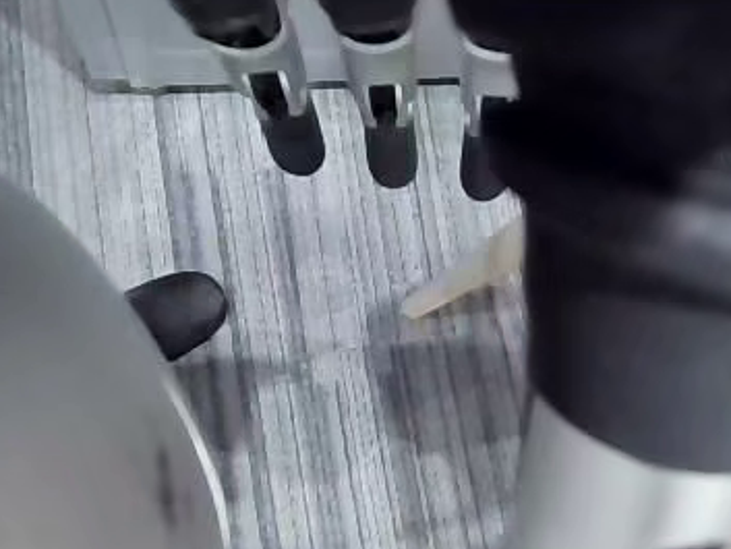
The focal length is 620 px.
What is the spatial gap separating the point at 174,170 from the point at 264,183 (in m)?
0.08

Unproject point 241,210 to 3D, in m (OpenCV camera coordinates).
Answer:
(-0.114, -0.060, 0.618)

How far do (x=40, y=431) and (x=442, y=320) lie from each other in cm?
50.4

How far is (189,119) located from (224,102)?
36 millimetres

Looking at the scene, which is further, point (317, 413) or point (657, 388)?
point (317, 413)

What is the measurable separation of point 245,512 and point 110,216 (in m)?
0.29

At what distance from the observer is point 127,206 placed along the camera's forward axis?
2.000 feet

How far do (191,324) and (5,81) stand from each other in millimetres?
274

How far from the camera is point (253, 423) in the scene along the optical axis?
0.58 m

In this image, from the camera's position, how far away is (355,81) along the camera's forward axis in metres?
0.17

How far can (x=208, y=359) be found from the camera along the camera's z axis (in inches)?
23.16

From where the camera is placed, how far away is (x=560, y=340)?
5.8cm

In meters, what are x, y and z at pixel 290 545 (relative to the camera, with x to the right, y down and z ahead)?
(-0.065, 0.241, 0.568)

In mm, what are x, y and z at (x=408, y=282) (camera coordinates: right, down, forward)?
(42, 8, 609)

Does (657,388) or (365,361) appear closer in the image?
(657,388)

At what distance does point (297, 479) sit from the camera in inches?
22.69

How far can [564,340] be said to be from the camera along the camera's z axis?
0.06 m

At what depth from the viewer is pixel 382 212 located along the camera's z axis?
623mm

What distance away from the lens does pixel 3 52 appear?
0.62m

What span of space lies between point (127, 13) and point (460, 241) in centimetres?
33.9

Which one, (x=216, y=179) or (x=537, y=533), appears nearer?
(x=537, y=533)
